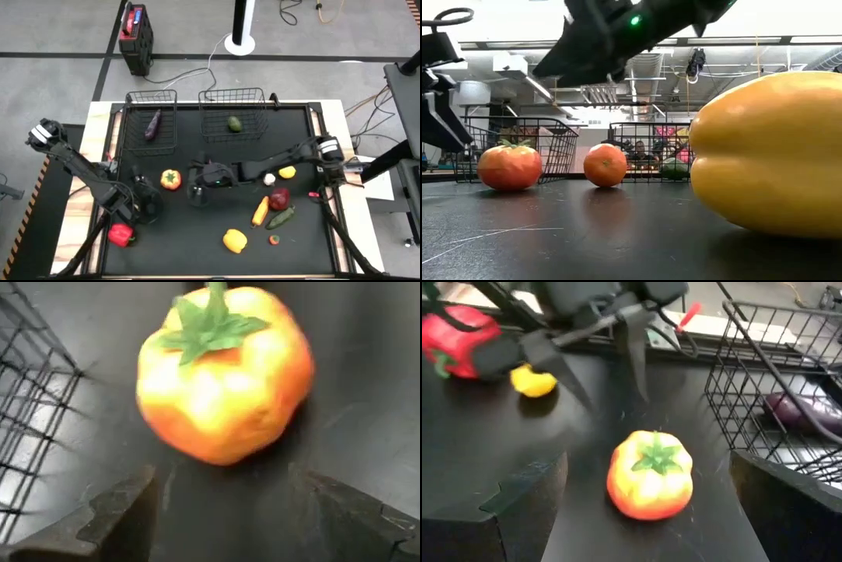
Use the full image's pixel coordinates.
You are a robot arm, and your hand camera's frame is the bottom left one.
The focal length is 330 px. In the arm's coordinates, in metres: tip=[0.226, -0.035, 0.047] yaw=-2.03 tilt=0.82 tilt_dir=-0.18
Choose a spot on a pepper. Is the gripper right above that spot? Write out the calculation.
Pepper: pixel (224, 376)
Where the gripper would land: (250, 504)
Error right in the picture ≈ 0.002 m
Error up in the picture ≈ 0.038 m
Picture right, in the arm's axes = (cos(yaw), sin(yaw)) = (cos(-2.03), sin(-2.03)) = (-0.443, -0.896)
Picture up, in the arm's axes = (-sin(yaw), cos(yaw)) = (0.896, -0.443)
Move = error right × picture right + error up × picture up = 0.002 × (-0.443, -0.896) + 0.038 × (0.896, -0.443) = (0.033, -0.019) m
Goal = tip + move = (0.226, -0.035) + (0.033, -0.019) = (0.259, -0.054) m
Length of the move = √(0.033² + (-0.019)²) = 0.038 m
Lined up (within 0.02 m)? 0.038 ≥ 0.02, so no
